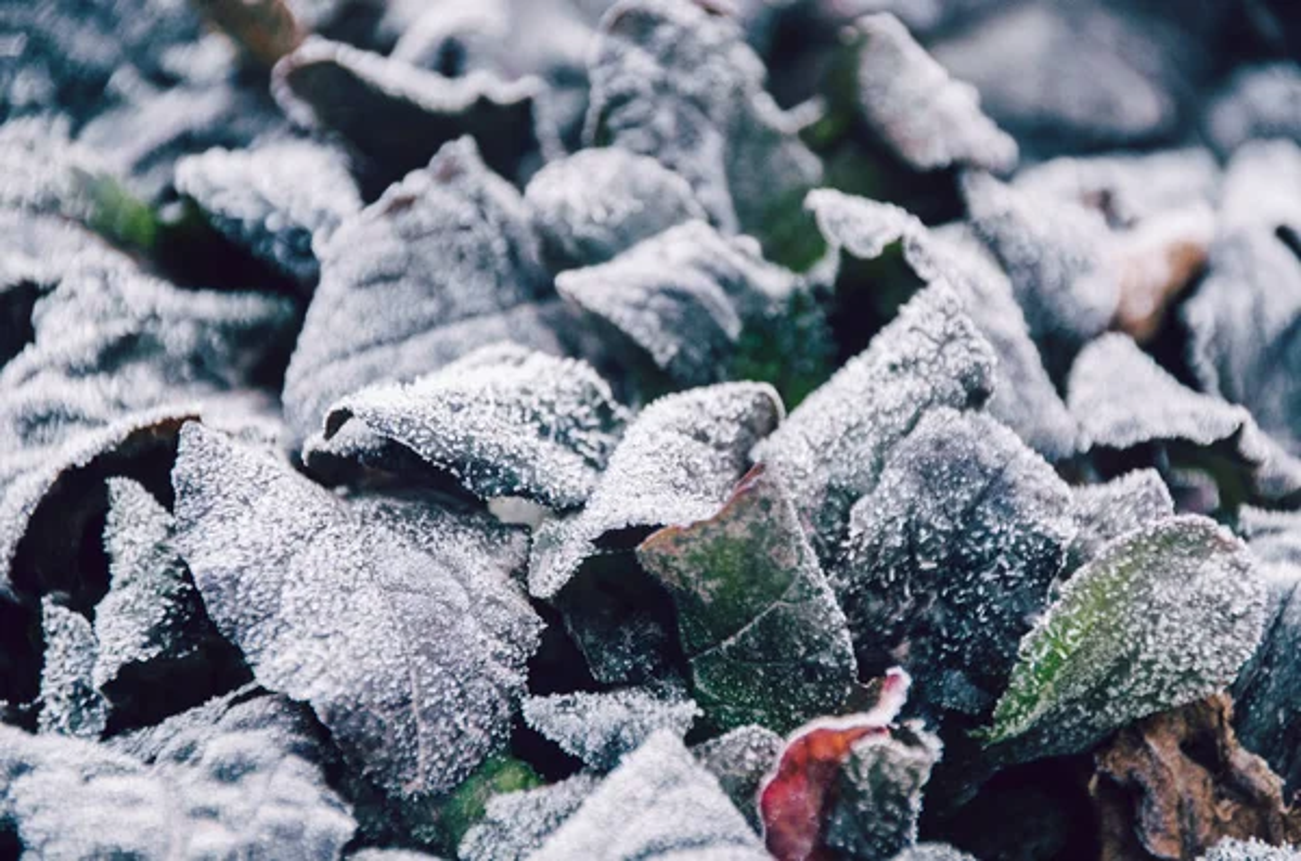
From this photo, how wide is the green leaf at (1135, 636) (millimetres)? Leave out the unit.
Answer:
22
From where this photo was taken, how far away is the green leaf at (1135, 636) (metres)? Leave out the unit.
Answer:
0.194
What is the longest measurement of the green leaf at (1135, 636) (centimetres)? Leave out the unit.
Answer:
4.1
